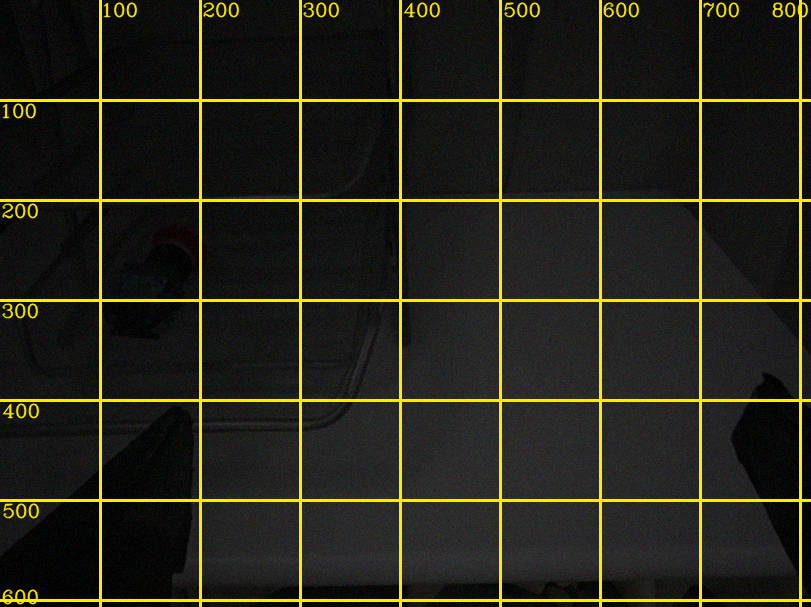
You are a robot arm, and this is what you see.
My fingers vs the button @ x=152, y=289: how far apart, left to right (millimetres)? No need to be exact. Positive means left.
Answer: 147
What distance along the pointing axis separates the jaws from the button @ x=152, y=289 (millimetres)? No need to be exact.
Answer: 256
